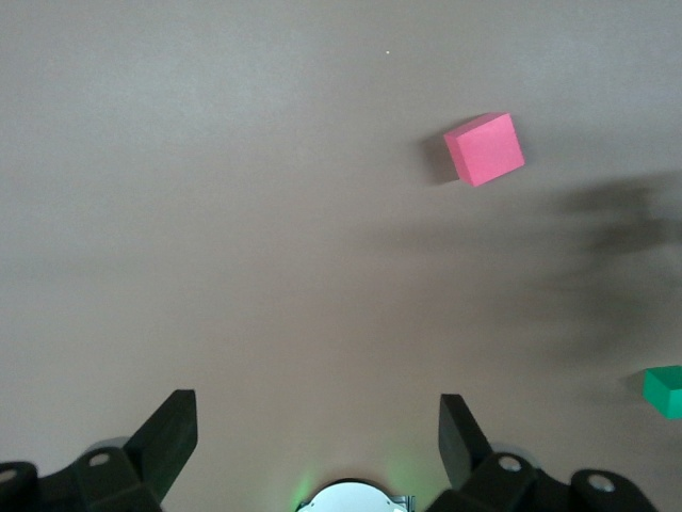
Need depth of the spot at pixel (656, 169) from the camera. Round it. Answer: Roughly 20 inches.
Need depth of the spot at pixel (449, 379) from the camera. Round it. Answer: Roughly 24 inches.
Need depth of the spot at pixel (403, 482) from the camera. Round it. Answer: Roughly 27 inches.
